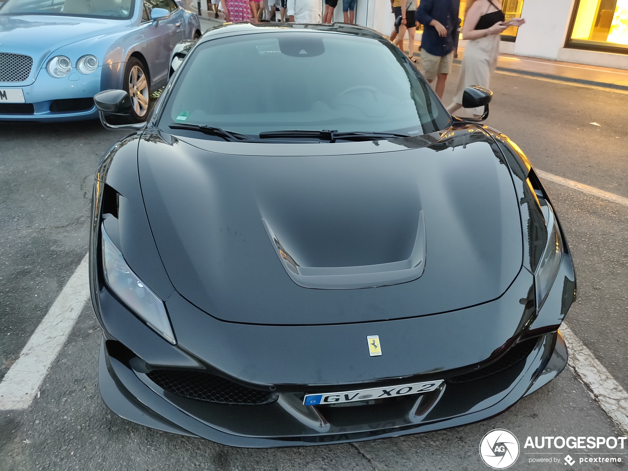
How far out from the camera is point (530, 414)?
1771 millimetres

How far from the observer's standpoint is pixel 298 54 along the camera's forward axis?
8.64 ft

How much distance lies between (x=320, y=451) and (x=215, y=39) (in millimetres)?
2307

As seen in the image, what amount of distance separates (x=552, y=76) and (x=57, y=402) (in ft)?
31.7

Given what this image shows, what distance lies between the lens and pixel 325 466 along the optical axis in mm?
1580

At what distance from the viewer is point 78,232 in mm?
3047

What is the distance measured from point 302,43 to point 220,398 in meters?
2.04

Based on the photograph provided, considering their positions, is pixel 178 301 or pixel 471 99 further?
pixel 471 99

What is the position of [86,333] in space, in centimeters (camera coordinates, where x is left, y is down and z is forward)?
(105, 45, 219)

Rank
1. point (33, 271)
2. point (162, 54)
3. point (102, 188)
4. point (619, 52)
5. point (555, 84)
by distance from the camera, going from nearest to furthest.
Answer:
1. point (102, 188)
2. point (33, 271)
3. point (162, 54)
4. point (555, 84)
5. point (619, 52)

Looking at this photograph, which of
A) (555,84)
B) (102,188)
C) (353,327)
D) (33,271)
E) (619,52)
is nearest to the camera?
(353,327)

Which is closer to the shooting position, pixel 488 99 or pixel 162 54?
pixel 488 99

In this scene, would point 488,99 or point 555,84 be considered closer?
point 488,99

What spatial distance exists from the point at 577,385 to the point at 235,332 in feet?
4.72

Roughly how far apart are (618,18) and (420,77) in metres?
10.3

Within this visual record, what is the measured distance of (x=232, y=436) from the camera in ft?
4.53

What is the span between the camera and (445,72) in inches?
215

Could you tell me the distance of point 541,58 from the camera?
11180 mm

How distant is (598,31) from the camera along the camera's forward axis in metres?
10.4

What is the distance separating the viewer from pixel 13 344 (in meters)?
2.13

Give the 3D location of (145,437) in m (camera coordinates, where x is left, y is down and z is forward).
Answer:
(0.59, 0.71, 1.66)

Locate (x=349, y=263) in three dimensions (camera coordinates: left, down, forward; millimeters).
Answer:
(-117, 95, 1576)

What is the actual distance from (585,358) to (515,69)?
29.3ft
